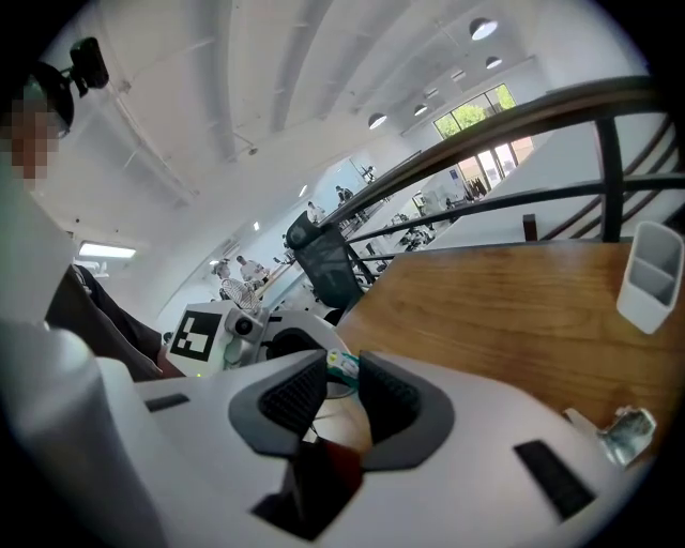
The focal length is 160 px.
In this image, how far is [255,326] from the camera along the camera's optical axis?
0.151 m

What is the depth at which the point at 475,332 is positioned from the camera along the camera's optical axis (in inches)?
9.25

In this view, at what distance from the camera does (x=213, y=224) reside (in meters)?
3.336

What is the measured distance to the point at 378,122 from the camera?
3.072 m

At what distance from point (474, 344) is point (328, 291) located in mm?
997

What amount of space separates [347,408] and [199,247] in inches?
184.04

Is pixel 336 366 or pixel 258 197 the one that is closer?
pixel 336 366

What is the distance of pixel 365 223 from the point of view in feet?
17.222

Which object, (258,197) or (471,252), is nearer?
(471,252)

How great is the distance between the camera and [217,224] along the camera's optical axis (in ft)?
11.173

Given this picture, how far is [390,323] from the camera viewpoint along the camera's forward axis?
0.405 metres

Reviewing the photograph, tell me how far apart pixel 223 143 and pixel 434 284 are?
4.303 metres

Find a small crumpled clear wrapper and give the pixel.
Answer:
(626, 434)

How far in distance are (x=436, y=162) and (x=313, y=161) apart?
4.896m

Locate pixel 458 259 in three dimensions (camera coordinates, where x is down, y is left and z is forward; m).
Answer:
(-0.029, -0.334, 0.398)

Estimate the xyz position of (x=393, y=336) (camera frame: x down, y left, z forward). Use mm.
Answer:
(163, -128, 366)

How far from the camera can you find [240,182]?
3.414m

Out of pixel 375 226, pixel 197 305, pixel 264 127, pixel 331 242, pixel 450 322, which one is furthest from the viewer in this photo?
pixel 375 226
